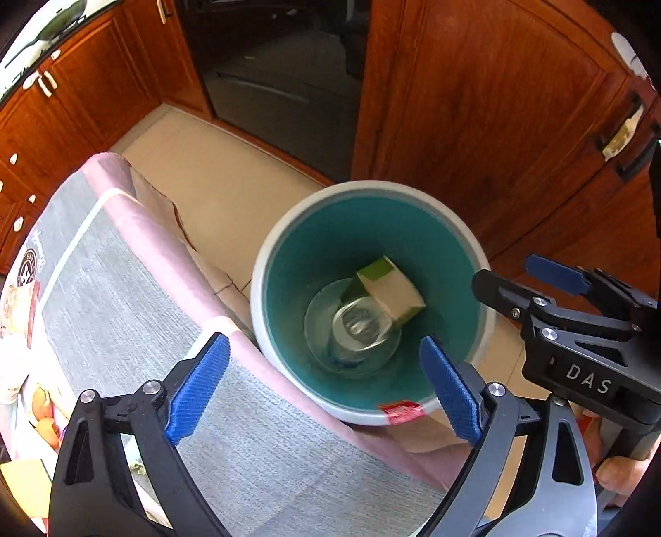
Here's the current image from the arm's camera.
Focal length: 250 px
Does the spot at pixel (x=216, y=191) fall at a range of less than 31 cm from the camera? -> no
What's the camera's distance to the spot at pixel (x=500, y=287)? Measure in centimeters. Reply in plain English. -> Approximately 10.8 cm.
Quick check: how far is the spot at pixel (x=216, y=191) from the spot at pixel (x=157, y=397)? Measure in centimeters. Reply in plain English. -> Just about 82.0 cm.
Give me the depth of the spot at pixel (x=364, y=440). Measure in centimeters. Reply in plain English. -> It's 13.5 cm away.
